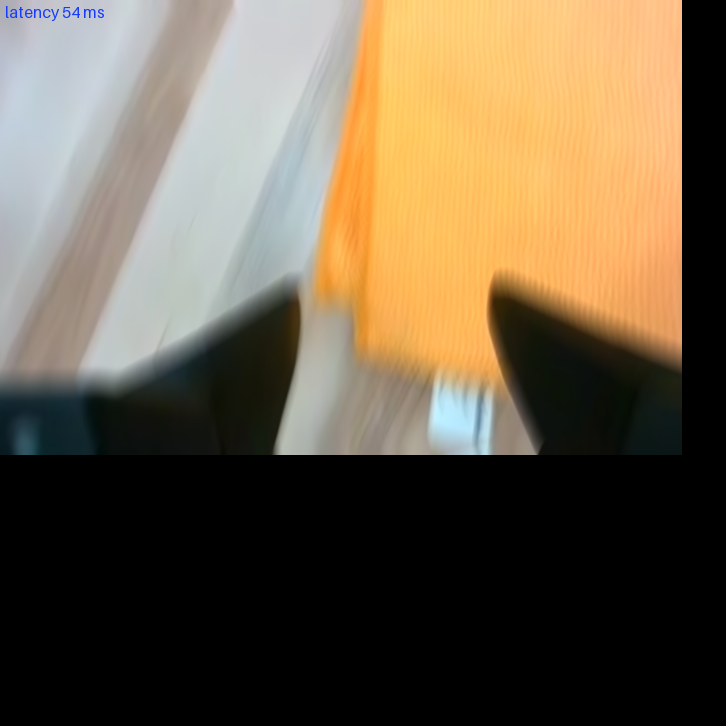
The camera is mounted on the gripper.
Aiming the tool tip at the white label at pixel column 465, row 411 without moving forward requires one inch right and two inches down.
